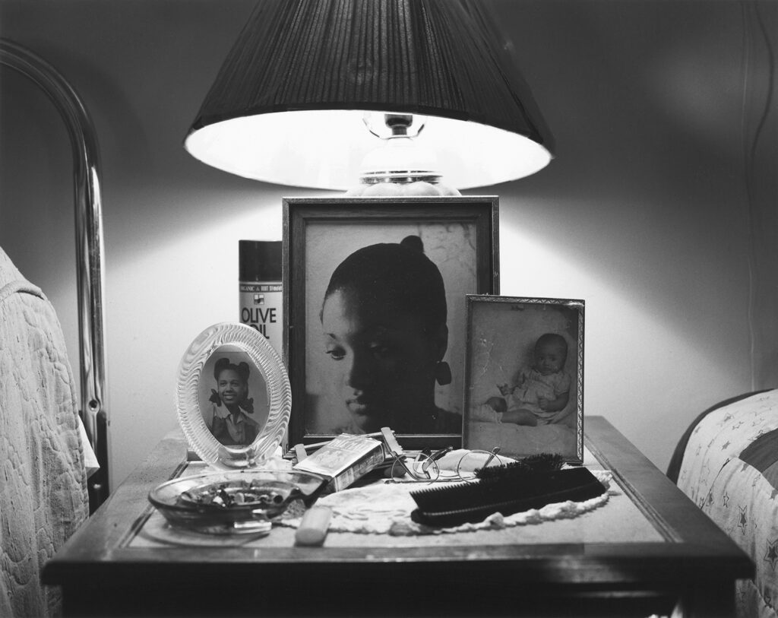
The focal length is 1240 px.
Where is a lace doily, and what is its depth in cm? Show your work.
Position in the image: (398, 510)
Endpoints: (279, 521), (606, 500)
Size in pixels = sqrt((606 - 279)**2 + (521 - 500)**2) = 328 px
Real size ~ 29.9 cm
Depth = focal length * real size / size in pixels = 1240 * 29.9 / 328 = 113.0 cm
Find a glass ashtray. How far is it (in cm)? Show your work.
Position in the image: (234, 499)
Endpoints: (152, 503), (324, 483)
Size in pixels = sqrt((324 - 152)**2 + (503 - 483)**2) = 173 px
Real size ~ 15.9 cm
Depth = focal length * real size / size in pixels = 1240 * 15.9 / 173 = 114.0 cm
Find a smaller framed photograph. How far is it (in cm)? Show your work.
Position in the image: (524, 375)
Endpoints: (518, 297), (530, 454)
Size in pixels = sqrt((530 - 518)**2 + (454 - 297)**2) = 157 px
Real size ~ 16.8 cm
Depth = focal length * real size / size in pixels = 1240 * 16.8 / 157 = 132.7 cm
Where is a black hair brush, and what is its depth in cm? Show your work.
Position in the image: (506, 491)
Endpoints: (411, 513), (596, 477)
Size in pixels = sqrt((596 - 411)**2 + (513 - 477)**2) = 188 px
Real size ~ 17.6 cm
Depth = focal length * real size / size in pixels = 1240 * 17.6 / 188 = 116.1 cm
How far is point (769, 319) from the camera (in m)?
1.641
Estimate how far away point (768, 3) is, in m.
1.612
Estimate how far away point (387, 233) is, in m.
1.388
